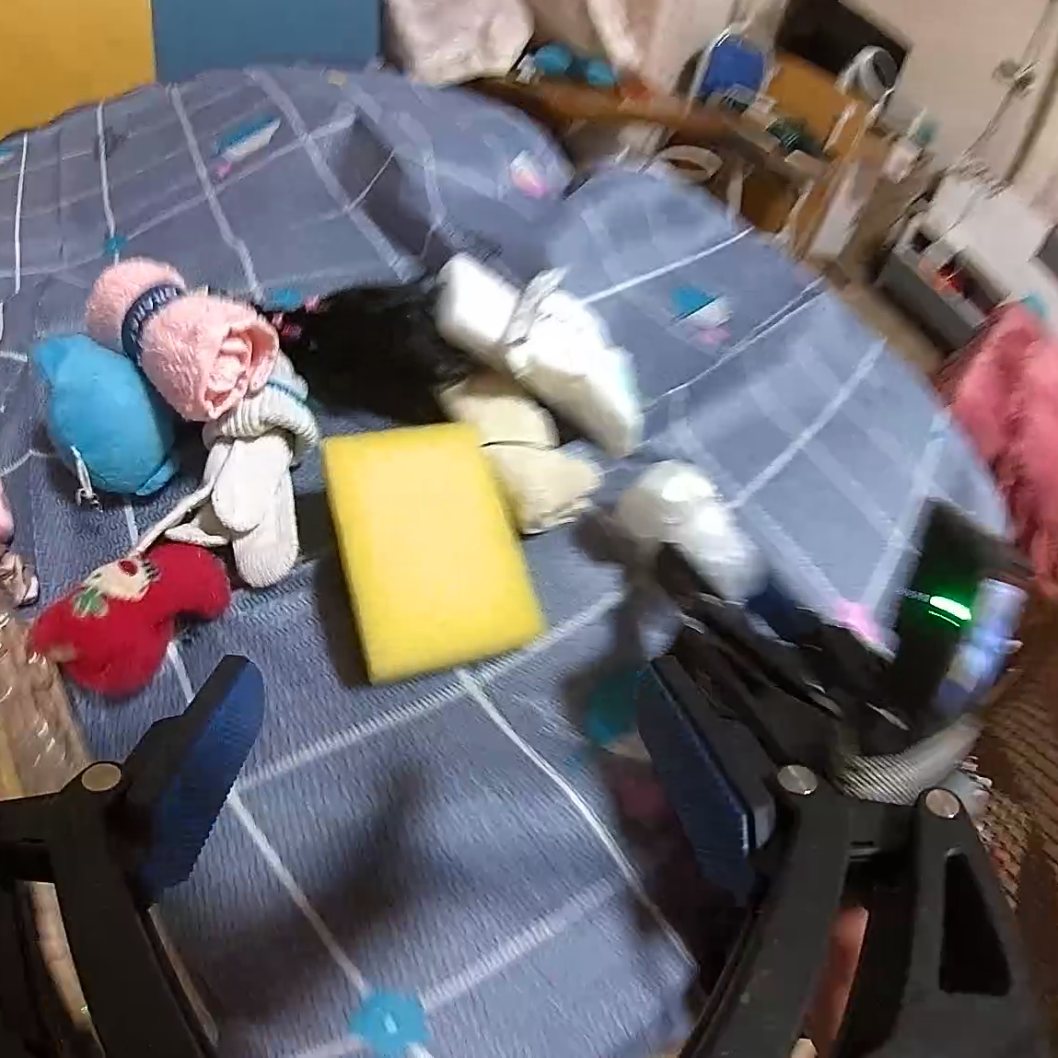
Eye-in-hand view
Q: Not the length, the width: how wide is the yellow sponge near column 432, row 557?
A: 6.7 centimeters
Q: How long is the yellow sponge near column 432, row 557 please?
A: 10.0 centimeters
